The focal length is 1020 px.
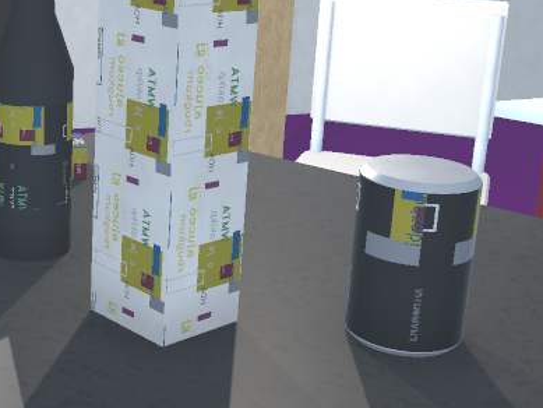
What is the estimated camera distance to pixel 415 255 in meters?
0.610

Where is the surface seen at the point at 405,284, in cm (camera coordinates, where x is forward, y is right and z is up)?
(61.6, 7.9, -4.8)

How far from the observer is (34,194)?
0.719m

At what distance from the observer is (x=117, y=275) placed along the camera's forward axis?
0.634 metres

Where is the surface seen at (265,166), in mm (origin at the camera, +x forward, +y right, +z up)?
(1033, -6, 37)

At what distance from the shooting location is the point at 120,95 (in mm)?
603

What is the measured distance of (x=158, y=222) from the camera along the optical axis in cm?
59.9

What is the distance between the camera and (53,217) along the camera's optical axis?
0.733 m

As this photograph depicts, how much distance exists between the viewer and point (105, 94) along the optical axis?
0.612 m

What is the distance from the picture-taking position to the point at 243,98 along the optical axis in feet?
2.011

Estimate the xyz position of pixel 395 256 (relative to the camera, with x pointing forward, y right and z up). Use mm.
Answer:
(613, 73, -31)

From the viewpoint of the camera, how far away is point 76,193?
90.0cm
